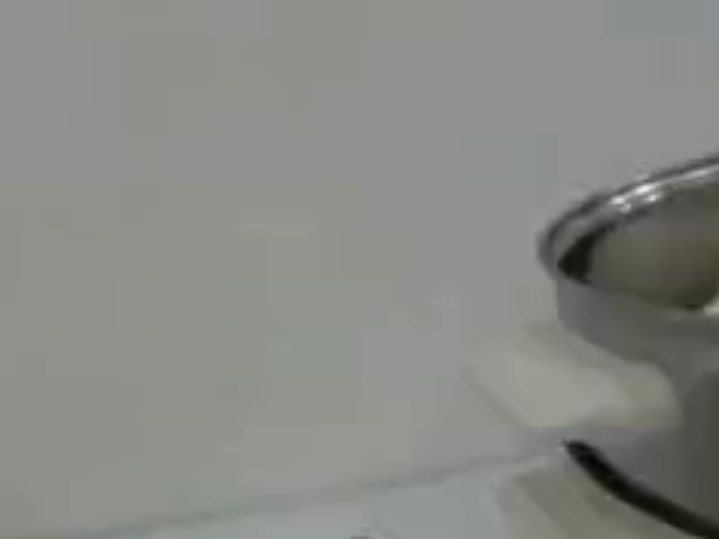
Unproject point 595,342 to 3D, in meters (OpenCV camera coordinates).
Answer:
(0.076, 0.025, 0.364)

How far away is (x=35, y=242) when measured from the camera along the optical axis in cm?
66.3

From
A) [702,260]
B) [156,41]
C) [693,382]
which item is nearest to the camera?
[693,382]

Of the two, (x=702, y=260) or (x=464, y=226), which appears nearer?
(x=702, y=260)

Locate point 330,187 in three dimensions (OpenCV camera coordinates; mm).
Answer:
(-21, -54, 675)

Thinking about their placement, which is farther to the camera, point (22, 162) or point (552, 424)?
point (22, 162)

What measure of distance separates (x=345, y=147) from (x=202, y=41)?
11.5 cm

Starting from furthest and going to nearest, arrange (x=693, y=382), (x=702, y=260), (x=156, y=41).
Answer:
1. (x=156, y=41)
2. (x=702, y=260)
3. (x=693, y=382)

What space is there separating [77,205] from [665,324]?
0.436 metres

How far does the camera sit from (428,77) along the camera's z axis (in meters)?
0.663

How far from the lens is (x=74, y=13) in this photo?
0.632 metres

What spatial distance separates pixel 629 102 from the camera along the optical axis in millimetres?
678

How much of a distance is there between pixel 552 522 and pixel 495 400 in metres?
0.068

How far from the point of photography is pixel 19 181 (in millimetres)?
653

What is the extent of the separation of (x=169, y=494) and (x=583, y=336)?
1.398 feet

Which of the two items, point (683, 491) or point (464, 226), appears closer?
point (683, 491)

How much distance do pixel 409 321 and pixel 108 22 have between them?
0.281 metres

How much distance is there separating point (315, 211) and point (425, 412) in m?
0.160

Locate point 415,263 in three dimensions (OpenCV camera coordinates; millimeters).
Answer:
(34, -4, 692)

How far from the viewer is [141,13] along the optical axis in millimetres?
636

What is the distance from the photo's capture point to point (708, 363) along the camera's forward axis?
1.054 feet

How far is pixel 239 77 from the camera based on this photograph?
652 mm

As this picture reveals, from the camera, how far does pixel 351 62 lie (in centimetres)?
65.7
